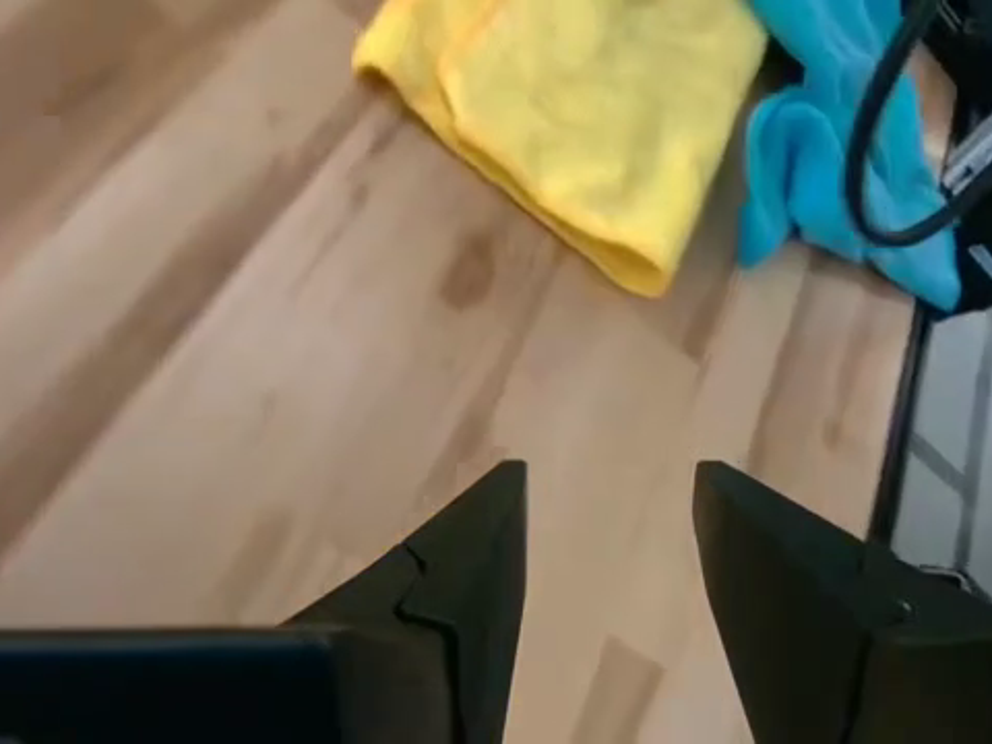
**Question:** From the wrist camera view, how far is the yellow microfibre towel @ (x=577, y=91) from the fingertips? Round it. Reply in plain English.
**Answer:** 0.23 m.

